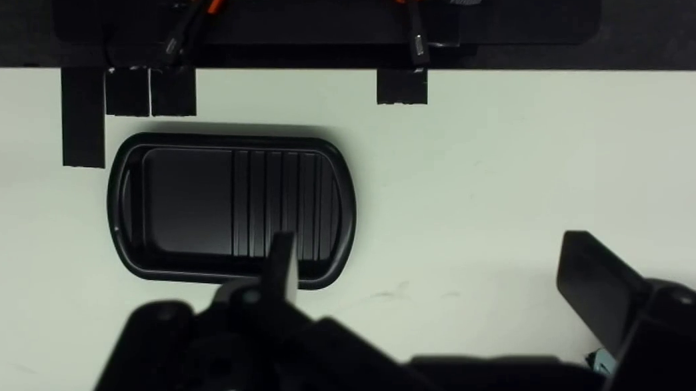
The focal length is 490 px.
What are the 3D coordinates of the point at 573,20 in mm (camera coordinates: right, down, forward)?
(224, -174, 493)

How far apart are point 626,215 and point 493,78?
0.185 meters

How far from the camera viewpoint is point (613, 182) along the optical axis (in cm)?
48.2

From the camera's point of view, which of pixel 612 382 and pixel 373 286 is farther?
pixel 373 286

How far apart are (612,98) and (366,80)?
0.233m

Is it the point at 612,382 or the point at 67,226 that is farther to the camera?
the point at 67,226

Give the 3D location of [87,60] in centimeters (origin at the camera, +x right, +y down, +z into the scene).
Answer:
(-29.3, -15.2, 53.8)

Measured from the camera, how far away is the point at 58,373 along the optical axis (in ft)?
1.843

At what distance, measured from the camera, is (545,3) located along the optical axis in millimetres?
492

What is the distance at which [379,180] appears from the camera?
50.0 centimetres

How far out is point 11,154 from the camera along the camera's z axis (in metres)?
0.529

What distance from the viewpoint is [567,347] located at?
509mm

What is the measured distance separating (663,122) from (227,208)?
1.425 feet

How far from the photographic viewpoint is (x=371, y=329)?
523 mm

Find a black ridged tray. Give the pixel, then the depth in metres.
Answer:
(187, 201), 0.518 metres

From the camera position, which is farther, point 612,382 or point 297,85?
point 297,85

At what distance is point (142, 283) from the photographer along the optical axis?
53.7 cm

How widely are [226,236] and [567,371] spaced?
0.458 meters
